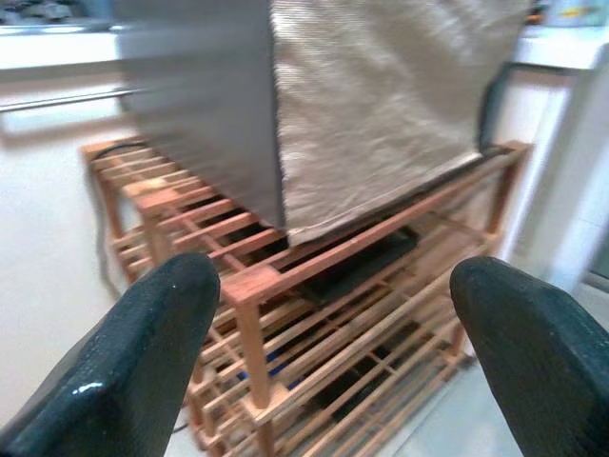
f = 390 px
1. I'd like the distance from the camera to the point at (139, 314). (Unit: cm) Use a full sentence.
From the lens, the point at (139, 314) is about 6.7 centimetres away.
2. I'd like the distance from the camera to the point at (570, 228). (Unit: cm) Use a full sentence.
From the lens, the point at (570, 228) is about 113.3 centimetres away.
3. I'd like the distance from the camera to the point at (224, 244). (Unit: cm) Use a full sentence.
From the lens, the point at (224, 244) is about 43.9 centimetres away.
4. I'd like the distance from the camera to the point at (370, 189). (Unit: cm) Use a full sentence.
From the lens, the point at (370, 189) is about 41.4 centimetres away.
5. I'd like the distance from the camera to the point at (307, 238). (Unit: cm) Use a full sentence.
From the lens, the point at (307, 238) is about 39.1 centimetres away.
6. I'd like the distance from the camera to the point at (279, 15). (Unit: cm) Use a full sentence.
From the lens, the point at (279, 15) is about 29.1 centimetres away.
